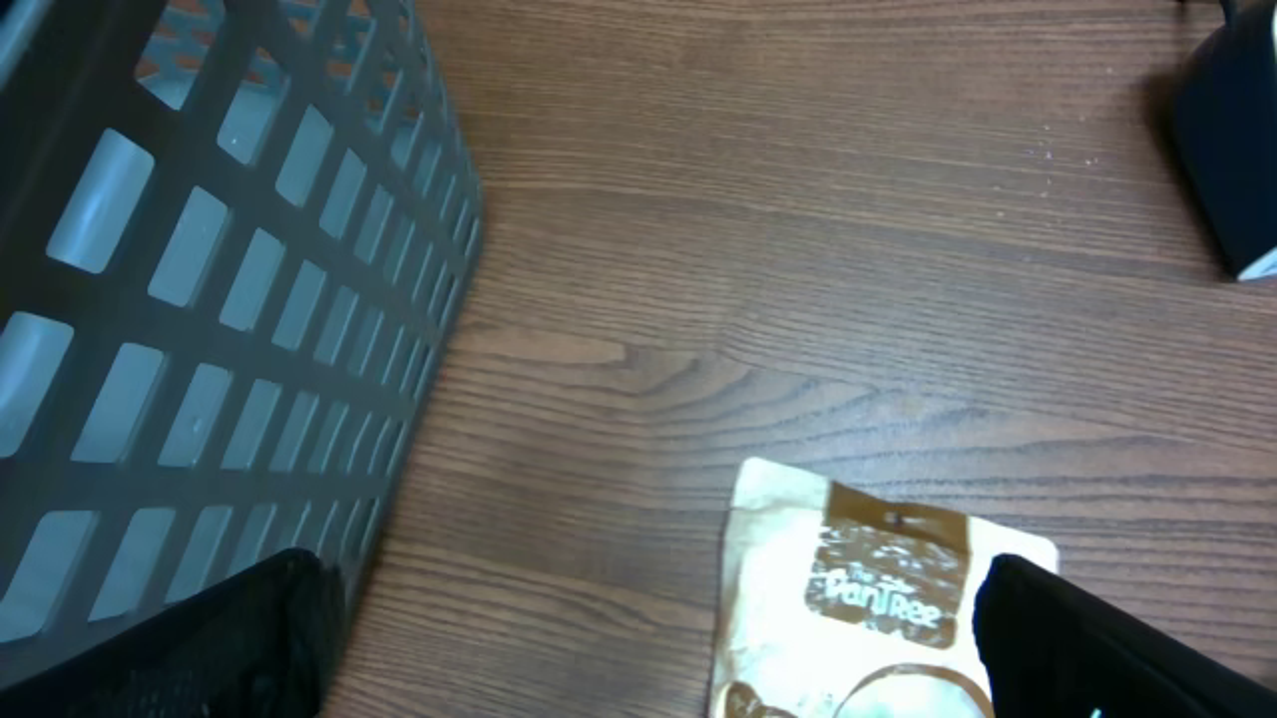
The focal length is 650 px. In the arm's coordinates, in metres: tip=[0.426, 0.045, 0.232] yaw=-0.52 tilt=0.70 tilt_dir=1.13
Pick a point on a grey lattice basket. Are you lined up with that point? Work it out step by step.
Grey lattice basket: at (242, 198)
Where the gripper would land if lowered straight down: (667, 542)
Gap right in the picture ≈ -0.104 m
Gap up in the picture ≈ 0.088 m
Picture right, in the arm's axes = (cos(yaw), sin(yaw)) = (cos(-0.52), sin(-0.52)) = (0.868, -0.497)
Picture up, in the arm's axes = (-sin(yaw), cos(yaw)) = (0.497, 0.868)
Move = gap right · picture right + gap up · picture up = -0.104 · (0.868, -0.497) + 0.088 · (0.497, 0.868) = (-0.047, 0.128) m
Target = tip + move = (0.426, 0.045) + (-0.047, 0.128) = (0.379, 0.173) m
Distance to move = √((-0.047)² + 0.128²) = 0.136 m
Lined up (within 0.02 m)? 0.136 ≥ 0.02, so no
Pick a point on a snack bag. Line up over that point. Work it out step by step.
Snack bag: at (852, 569)
Where the gripper would land if lowered straight down: (667, 542)
Gap right in the picture ≈ 0.091 m
Gap up in the picture ≈ -0.012 m
Picture right, in the arm's axes = (cos(yaw), sin(yaw)) = (cos(-0.52), sin(-0.52)) = (0.868, -0.497)
Picture up, in the arm's axes = (-sin(yaw), cos(yaw)) = (0.497, 0.868)
Move = gap right · picture right + gap up · picture up = 0.091 · (0.868, -0.497) + (-0.012) · (0.497, 0.868) = (0.073, -0.056) m
Target = tip + move = (0.426, 0.045) + (0.073, -0.056) = (0.499, -0.011) m
Distance to move = √(0.073² + (-0.056)²) = 0.092 m
Lined up already (within 0.02 m)? 0.092 ≥ 0.02, so no
